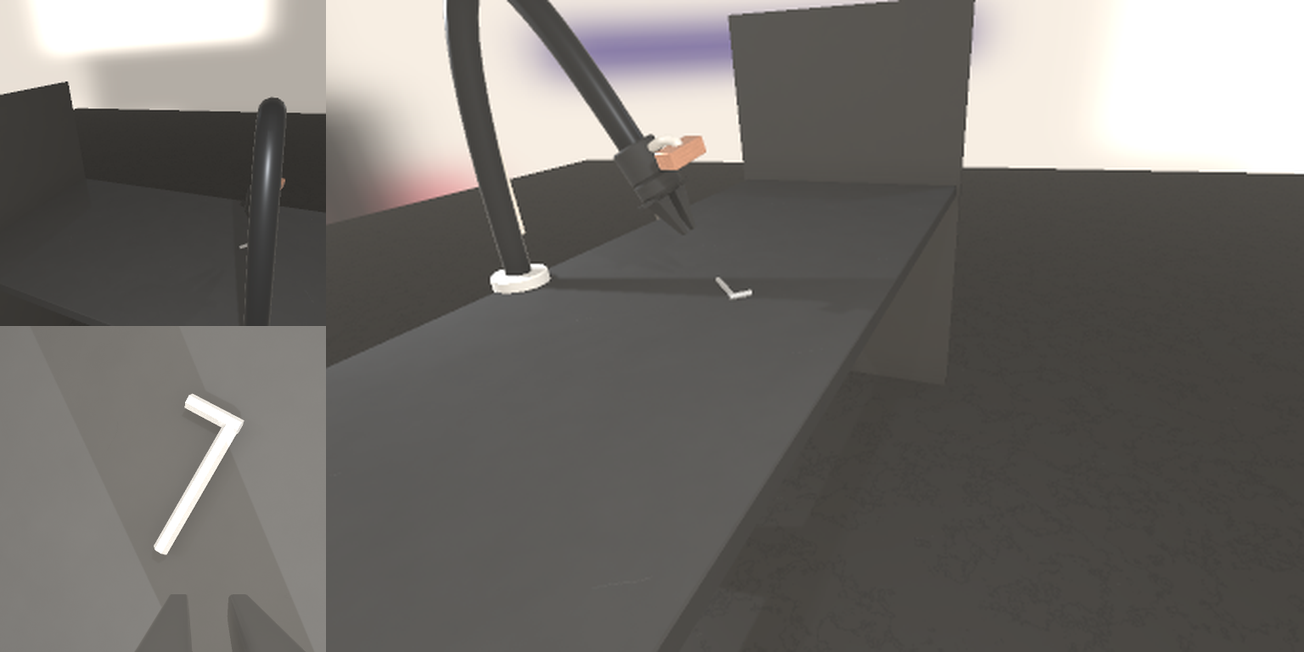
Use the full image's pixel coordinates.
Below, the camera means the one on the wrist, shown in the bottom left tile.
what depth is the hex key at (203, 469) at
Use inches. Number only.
7.8
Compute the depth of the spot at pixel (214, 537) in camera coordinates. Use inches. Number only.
8.0
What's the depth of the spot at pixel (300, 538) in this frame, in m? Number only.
0.189
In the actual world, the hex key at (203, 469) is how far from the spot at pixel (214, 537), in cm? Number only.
3.9
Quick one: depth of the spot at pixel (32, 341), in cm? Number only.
24.1
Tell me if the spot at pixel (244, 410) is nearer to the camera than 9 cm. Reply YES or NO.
NO.
